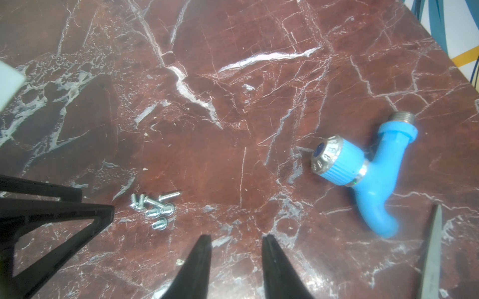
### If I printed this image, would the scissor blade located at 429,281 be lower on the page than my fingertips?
Yes

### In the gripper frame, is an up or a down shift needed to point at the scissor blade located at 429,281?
Down

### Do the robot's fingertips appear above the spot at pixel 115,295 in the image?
Yes

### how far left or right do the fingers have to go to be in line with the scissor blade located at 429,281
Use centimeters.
Right by 16.5 cm

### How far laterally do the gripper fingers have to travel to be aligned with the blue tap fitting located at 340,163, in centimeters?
Right by 8.7 cm

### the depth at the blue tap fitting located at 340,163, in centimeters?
14.2 cm

